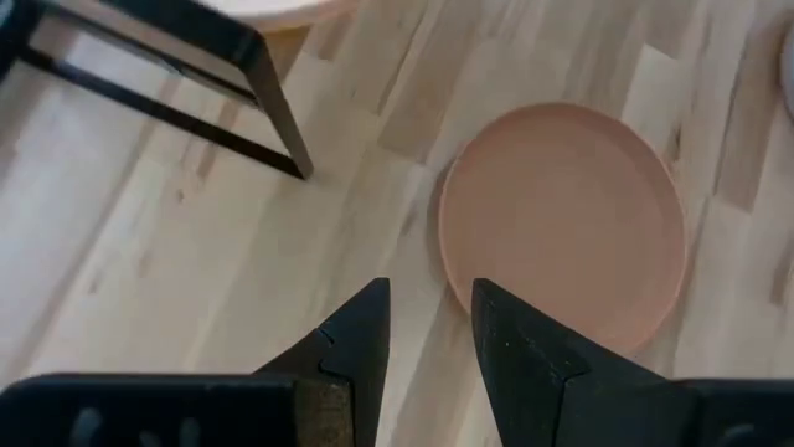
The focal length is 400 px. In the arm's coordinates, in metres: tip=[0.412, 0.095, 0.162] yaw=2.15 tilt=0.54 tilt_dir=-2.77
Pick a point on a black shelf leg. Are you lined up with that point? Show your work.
Black shelf leg: pixel (268, 106)
Going straight down, the gripper lands at: (385, 298)
Gap right in the picture ≈ -0.052 m
Gap up in the picture ≈ 0.064 m
Picture right, in the arm's axes = (cos(yaw), sin(yaw)) = (cos(2.15), sin(2.15)) = (-0.547, 0.837)
Picture up, in the arm's axes = (-sin(yaw), cos(yaw)) = (-0.837, -0.547)
Move = gap right * picture right + gap up * picture up = -0.052 * (-0.547, 0.837) + 0.064 * (-0.837, -0.547) = (-0.025, -0.079) m
New position = tip + move = (0.412, 0.095) + (-0.025, -0.079) = (0.387, 0.016) m
Distance to move = sqrt((-0.025)^2 + (-0.079)^2) = 0.083 m
Lined up (within 0.02 m)? 0.083 >= 0.02, so no
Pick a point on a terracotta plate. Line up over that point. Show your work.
Terracotta plate: pixel (565, 230)
Going straight down, the gripper lands at: (385, 298)
Gap right in the picture ≈ 0.135 m
Gap up in the picture ≈ 0.049 m
Picture right, in the arm's axes = (cos(yaw), sin(yaw)) = (cos(2.15), sin(2.15)) = (-0.547, 0.837)
Picture up, in the arm's axes = (-sin(yaw), cos(yaw)) = (-0.837, -0.547)
Move = gap right * picture right + gap up * picture up = 0.135 * (-0.547, 0.837) + 0.049 * (-0.837, -0.547) = (-0.115, 0.086) m
New position = tip + move = (0.412, 0.095) + (-0.115, 0.086) = (0.297, 0.181) m
Distance to move = sqrt((-0.115)^2 + 0.086^2) = 0.144 m
Lined up before the move (within 0.02 m)? 0.144 >= 0.02, so no
